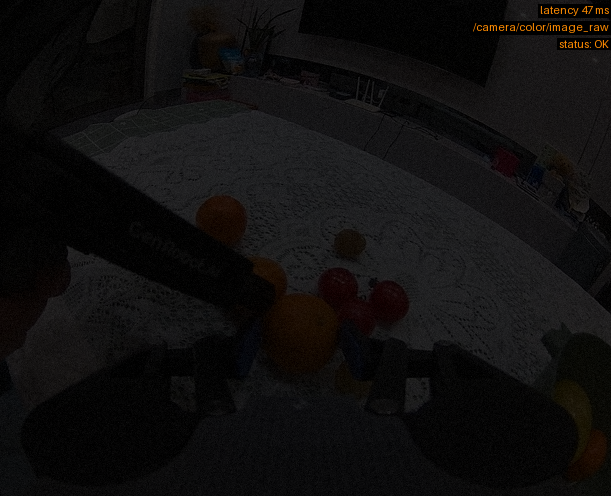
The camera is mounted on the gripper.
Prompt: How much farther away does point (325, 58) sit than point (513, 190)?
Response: 45.9 cm.

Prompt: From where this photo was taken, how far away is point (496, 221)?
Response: 124.2 cm.

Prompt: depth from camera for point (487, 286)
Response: 27.3 cm.

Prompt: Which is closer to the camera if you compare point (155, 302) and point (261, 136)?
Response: Point (155, 302).

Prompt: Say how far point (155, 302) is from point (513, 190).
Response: 154.0 cm.

